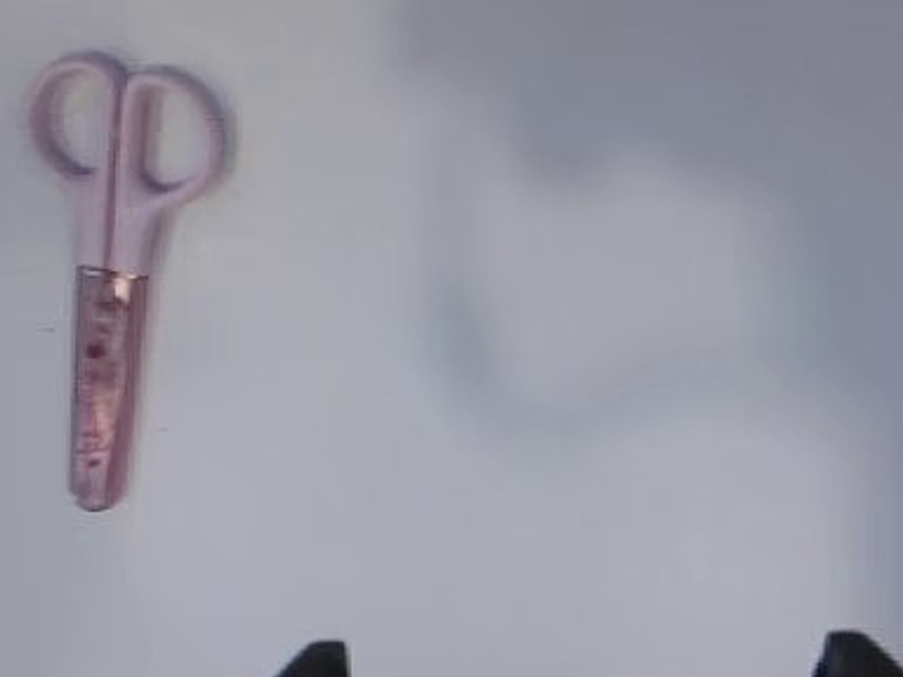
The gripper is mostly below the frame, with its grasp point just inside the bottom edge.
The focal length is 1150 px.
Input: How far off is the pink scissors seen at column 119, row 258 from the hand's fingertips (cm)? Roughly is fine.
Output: The gap from the gripper tips to the pink scissors seen at column 119, row 258 is around 24 cm.
